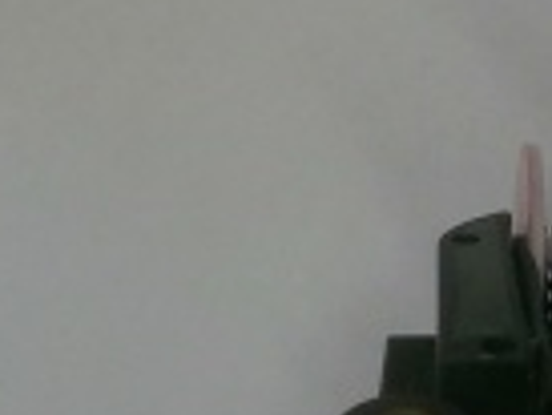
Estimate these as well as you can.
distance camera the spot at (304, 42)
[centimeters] 15.1 cm or so.
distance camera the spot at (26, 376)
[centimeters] 13.7 cm or so.
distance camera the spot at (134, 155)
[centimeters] 15.0 cm or so.
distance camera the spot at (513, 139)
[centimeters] 13.2 cm or so.
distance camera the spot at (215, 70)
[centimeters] 15.4 cm or so.
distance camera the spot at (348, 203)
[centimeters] 13.5 cm or so.
